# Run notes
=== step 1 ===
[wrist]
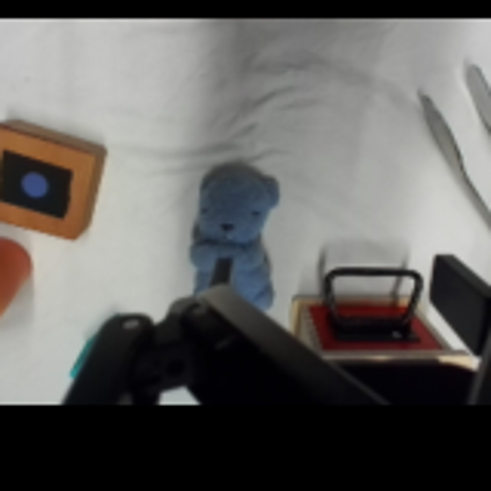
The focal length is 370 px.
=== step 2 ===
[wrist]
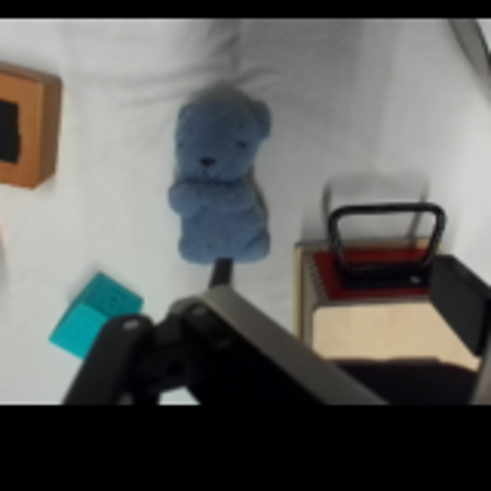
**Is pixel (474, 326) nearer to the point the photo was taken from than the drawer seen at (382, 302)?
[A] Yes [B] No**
[A] Yes

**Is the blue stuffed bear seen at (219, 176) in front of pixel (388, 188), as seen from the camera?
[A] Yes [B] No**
[A] Yes

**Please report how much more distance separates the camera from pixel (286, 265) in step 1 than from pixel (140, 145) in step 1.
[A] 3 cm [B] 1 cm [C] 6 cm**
[C] 6 cm

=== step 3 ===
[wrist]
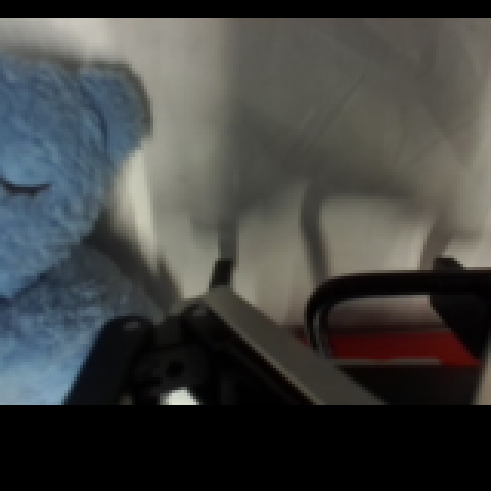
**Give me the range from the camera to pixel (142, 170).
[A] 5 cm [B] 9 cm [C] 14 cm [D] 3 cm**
[C] 14 cm

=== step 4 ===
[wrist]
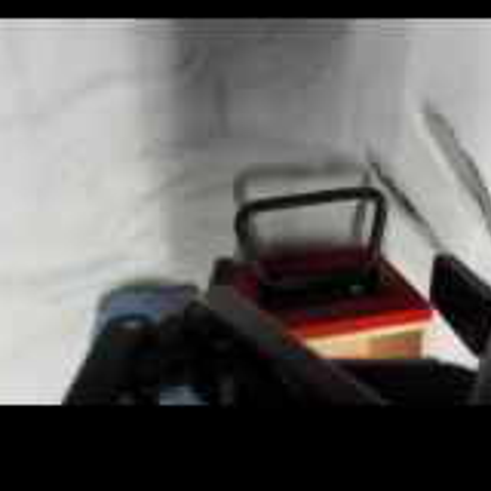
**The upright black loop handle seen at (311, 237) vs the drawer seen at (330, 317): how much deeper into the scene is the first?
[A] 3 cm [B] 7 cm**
[B] 7 cm

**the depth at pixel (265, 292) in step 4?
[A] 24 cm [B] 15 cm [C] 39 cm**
[A] 24 cm

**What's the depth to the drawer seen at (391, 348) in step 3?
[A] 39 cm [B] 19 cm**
[B] 19 cm

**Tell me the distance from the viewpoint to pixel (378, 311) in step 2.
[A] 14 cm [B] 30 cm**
[B] 30 cm

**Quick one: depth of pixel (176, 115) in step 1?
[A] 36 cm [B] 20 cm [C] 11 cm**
[A] 36 cm

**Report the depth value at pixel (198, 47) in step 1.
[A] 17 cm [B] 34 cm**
[B] 34 cm

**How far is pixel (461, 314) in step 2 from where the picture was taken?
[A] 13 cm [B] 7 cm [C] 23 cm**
[A] 13 cm

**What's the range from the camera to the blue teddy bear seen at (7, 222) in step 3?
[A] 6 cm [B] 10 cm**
[B] 10 cm

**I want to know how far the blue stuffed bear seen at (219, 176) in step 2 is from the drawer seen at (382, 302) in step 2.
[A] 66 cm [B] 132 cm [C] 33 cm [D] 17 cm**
[D] 17 cm

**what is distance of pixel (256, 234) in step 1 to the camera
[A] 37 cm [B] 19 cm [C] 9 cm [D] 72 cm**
[A] 37 cm

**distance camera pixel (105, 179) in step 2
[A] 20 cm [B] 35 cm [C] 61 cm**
[B] 35 cm

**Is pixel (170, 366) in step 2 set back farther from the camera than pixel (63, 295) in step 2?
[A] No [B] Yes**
[A] No

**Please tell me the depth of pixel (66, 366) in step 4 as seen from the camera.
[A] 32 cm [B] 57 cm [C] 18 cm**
[A] 32 cm

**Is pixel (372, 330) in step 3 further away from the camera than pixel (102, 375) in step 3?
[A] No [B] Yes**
[B] Yes

